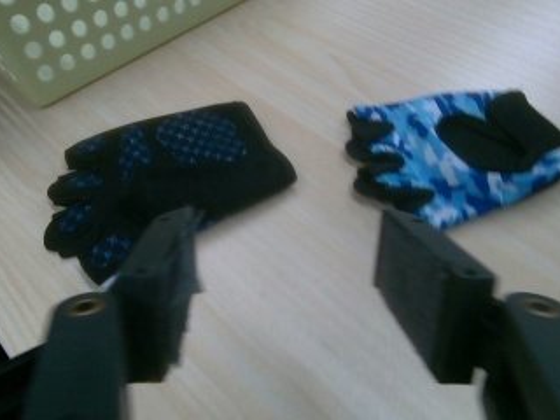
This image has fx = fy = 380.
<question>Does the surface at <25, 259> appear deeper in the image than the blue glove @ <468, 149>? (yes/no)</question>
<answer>no</answer>
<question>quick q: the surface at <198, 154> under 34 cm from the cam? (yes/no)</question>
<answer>yes</answer>
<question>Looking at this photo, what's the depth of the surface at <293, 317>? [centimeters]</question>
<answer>16.8 cm</answer>
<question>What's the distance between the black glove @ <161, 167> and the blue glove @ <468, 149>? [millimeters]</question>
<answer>166 mm</answer>
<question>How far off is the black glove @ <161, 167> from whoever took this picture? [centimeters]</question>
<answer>19.4 cm</answer>
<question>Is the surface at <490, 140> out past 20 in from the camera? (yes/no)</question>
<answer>no</answer>
